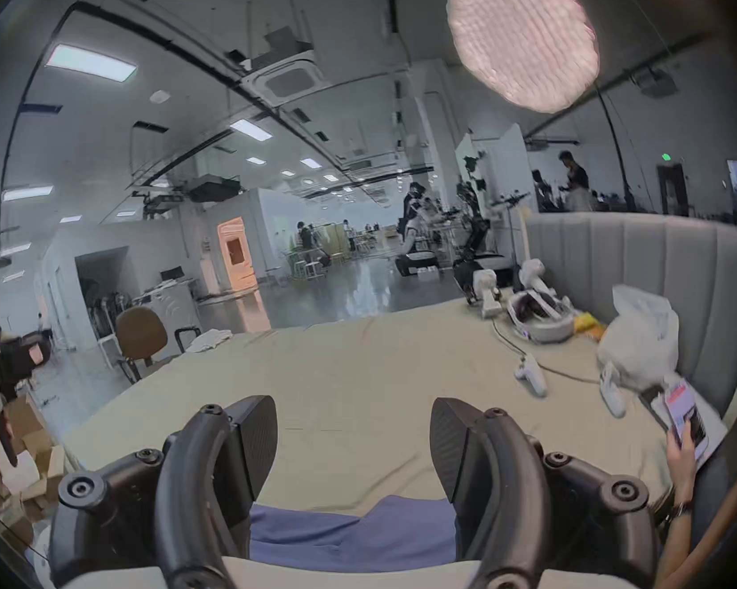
How far into the scene is the point at (453, 335), counting from the camera (cm)? Reply in plain English. Answer: The point at (453, 335) sits about 87 centimetres away.
What's the z-distance of the point at (359, 188) from the camera (cm)? Reply in plain English. Answer: It's roughly 731 centimetres from the lens.
Please report the distance between the lens and the point at (465, 89). [cm] Reply in plain English. Answer: Estimated at 524 centimetres.
Using depth, how far is the point at (436, 135) from the point at (465, 89) (cm)? Reply in plain English. Answer: That's roughly 224 centimetres.
Need the closer of the point at (427, 120) and the point at (324, 70) to the camera. Reply in plain English. Answer: The point at (324, 70), by the look of it.
What is the distance between the camera and the point at (436, 135) (cm)? Reply in plain English. Answer: The camera is 519 centimetres from the point at (436, 135).
From the camera, how far is the point at (400, 335) (cm)? Reply in plain English. Answer: Around 98 centimetres.
Calculate the distance from the point at (400, 335) to the point at (453, 335). [cm] Reply in plain English. Answer: Around 21 centimetres, point to point.
